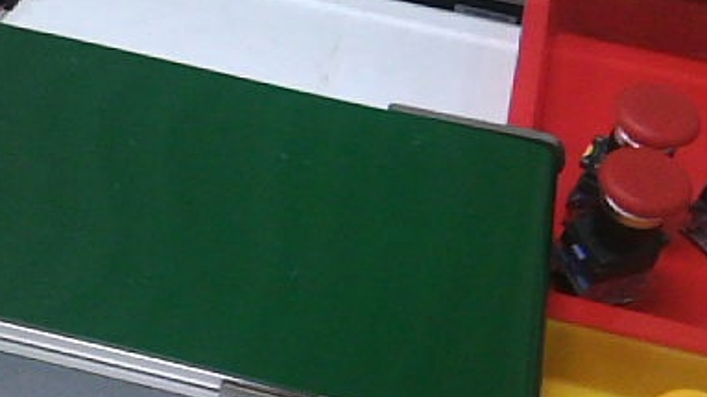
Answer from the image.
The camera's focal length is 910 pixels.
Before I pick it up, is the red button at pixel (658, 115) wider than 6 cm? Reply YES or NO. NO
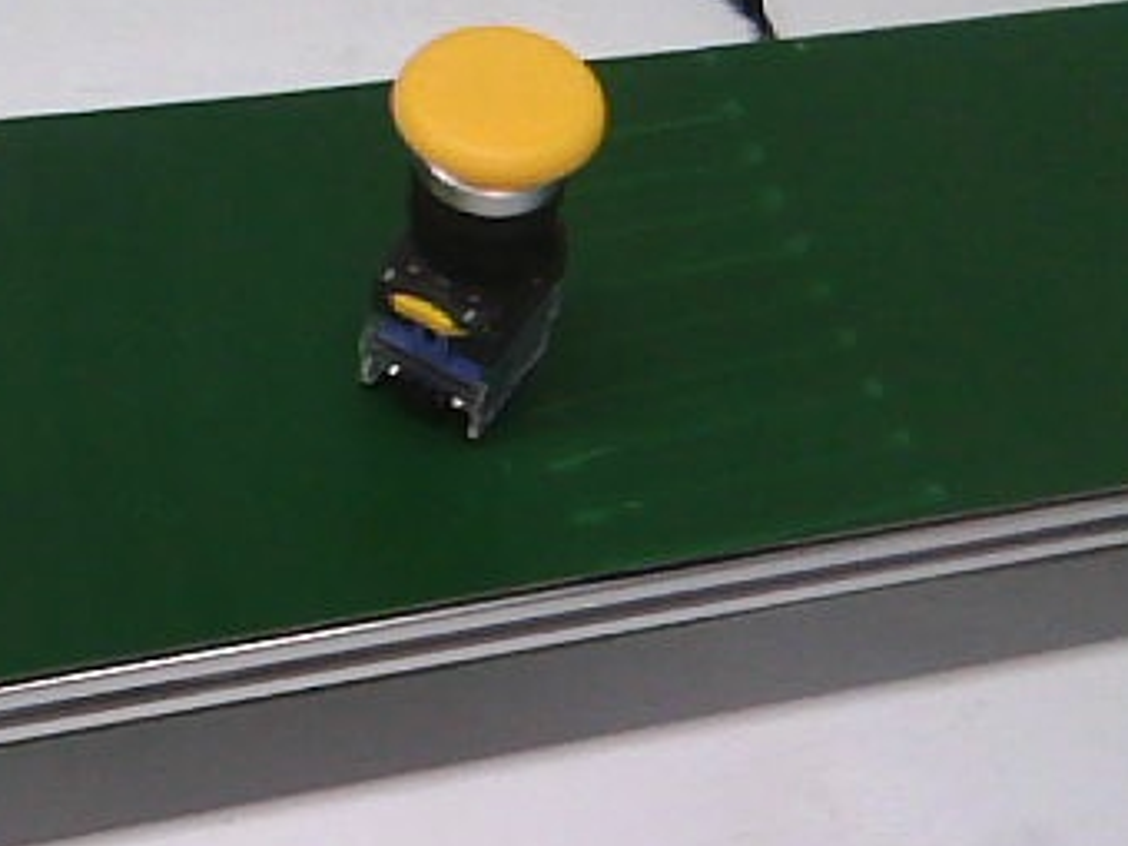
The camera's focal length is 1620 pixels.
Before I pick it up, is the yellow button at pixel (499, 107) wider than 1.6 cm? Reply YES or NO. YES
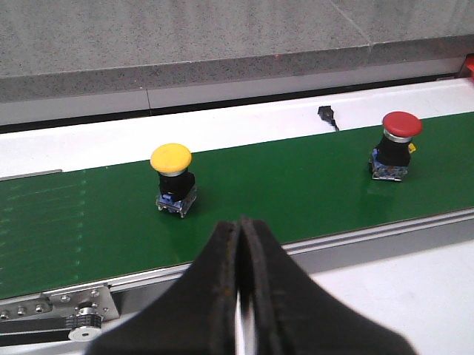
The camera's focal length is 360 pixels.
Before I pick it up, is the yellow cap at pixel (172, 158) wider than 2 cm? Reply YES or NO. YES
